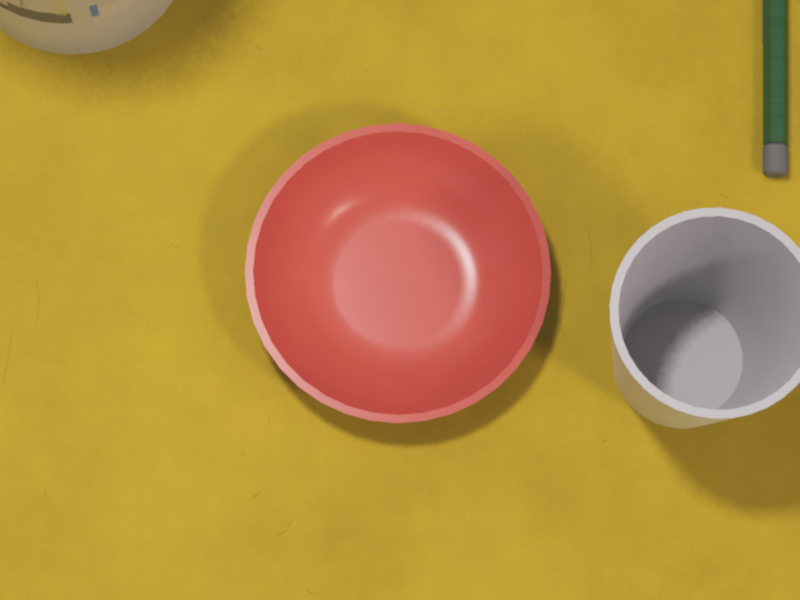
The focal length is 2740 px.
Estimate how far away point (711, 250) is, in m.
0.973
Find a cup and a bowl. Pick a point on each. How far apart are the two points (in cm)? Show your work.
Cup: pixel (706, 318), depth ≈ 102.5 cm
Bowl: pixel (397, 273), depth ≈ 102.5 cm
Offset in the image plane ≈ 11.7 cm
Depth offset = 102.5 - 102.5 = 0.0 cm
Total distance = √(offset in the image plane² + depth offset²) = √(11.7² + 0.0²) = 11.7 cm
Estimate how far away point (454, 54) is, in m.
1.046
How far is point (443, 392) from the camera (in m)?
1.005
